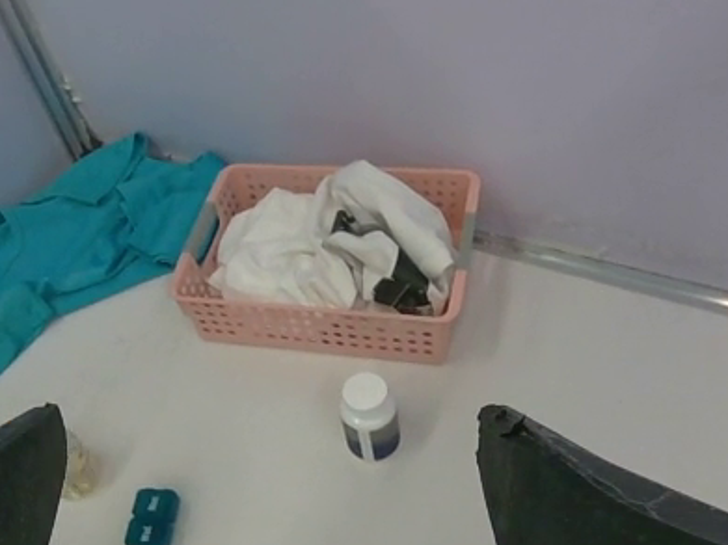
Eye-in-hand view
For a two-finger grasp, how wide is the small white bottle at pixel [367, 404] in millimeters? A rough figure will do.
47 mm
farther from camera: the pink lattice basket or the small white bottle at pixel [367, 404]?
The pink lattice basket
